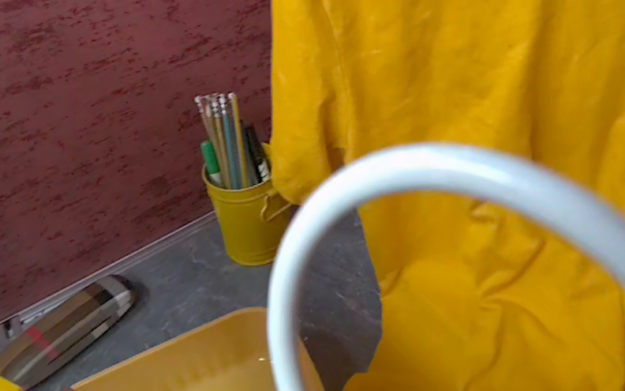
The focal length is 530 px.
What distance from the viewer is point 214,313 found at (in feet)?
2.068

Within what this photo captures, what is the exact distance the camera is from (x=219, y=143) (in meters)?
0.632

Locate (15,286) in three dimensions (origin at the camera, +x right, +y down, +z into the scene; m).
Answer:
(-0.390, 0.112, 0.726)

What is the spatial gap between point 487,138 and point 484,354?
0.589 ft

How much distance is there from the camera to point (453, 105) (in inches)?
16.66

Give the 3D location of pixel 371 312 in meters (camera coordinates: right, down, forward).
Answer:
(0.068, 0.123, 0.597)

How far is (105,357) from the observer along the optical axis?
608 millimetres

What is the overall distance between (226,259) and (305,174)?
262mm

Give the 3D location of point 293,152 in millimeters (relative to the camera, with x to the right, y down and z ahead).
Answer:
(-15, -34, 462)

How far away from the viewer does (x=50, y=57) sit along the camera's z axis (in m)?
0.624

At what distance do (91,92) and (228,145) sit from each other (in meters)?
0.185

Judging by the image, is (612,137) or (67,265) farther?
(67,265)

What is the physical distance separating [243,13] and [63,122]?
26.3cm

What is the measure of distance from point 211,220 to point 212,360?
0.832ft

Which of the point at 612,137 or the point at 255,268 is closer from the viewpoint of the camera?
the point at 612,137

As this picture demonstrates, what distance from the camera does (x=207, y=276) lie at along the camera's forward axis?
2.230 ft

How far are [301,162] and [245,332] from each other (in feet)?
0.615

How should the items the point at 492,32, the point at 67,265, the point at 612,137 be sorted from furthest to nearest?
the point at 67,265 → the point at 612,137 → the point at 492,32

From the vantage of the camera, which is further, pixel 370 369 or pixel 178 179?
pixel 178 179

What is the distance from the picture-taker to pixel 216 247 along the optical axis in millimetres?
713

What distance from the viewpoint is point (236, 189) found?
2.114 feet

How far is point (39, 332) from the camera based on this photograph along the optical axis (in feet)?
1.968

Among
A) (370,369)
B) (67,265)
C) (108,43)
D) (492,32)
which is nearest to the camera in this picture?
(492,32)
